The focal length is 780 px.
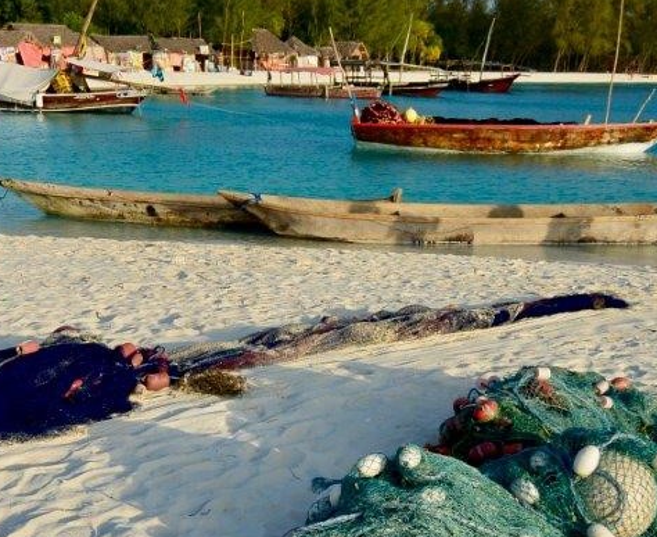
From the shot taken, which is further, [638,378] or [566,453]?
[638,378]

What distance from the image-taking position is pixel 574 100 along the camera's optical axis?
205ft

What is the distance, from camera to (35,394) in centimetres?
485

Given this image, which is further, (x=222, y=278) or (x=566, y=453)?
(x=222, y=278)

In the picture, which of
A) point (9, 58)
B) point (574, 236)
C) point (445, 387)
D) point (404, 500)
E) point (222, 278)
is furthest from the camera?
point (9, 58)

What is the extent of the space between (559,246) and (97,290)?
823 cm

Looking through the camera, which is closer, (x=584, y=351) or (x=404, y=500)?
(x=404, y=500)

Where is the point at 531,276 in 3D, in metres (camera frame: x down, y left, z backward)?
(0.11, -2.63, -10.13)

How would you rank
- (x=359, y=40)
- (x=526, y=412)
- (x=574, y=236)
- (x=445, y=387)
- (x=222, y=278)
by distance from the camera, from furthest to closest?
1. (x=359, y=40)
2. (x=574, y=236)
3. (x=222, y=278)
4. (x=445, y=387)
5. (x=526, y=412)

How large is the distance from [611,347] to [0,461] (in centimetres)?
488

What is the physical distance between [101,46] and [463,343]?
55.7 meters

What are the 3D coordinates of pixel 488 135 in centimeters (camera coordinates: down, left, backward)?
(-385, -465, -2286)

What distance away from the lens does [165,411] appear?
507 centimetres

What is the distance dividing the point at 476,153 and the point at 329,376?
18.9 m

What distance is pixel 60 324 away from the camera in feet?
23.7

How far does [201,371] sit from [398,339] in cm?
185

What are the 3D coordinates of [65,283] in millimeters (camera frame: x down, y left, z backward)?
(174, 2963, -8744)

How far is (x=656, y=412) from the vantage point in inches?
180

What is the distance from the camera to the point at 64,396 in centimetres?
489

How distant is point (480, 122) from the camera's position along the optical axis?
24033 millimetres

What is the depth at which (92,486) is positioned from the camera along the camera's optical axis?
161 inches

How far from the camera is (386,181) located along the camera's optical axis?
21.5m

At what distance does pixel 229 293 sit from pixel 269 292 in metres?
0.46
